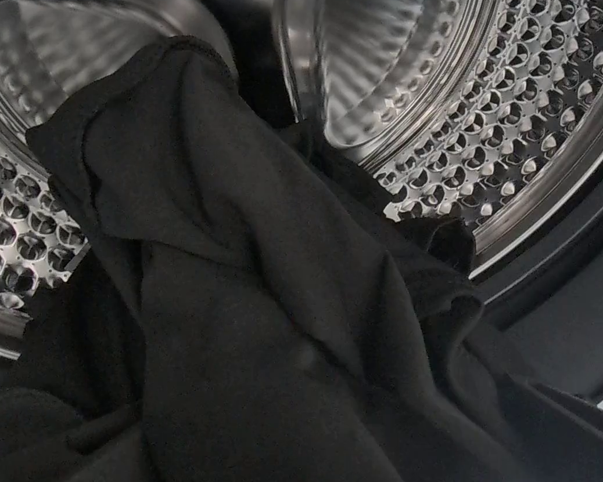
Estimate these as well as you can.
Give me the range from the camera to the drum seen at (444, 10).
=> Approximately 24.4 cm
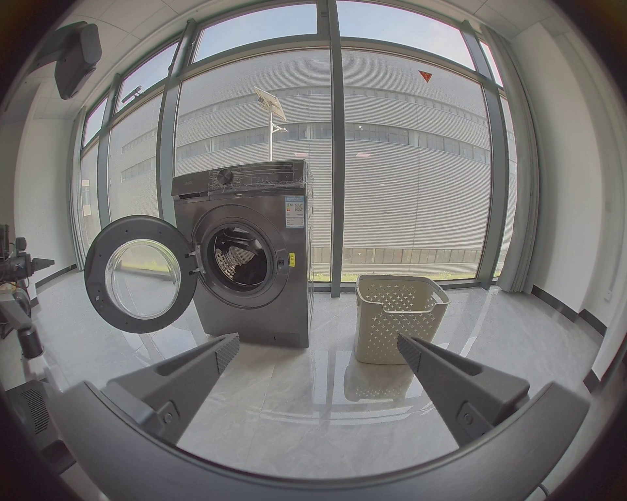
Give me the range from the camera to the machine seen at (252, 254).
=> Approximately 68.6 cm
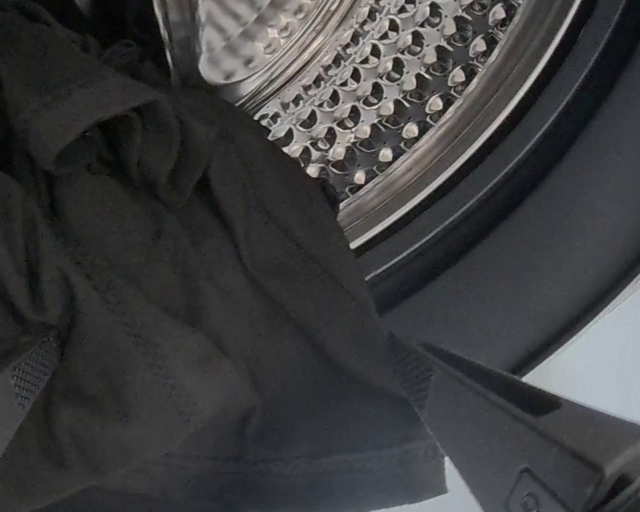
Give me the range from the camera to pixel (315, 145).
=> Approximately 30.2 cm
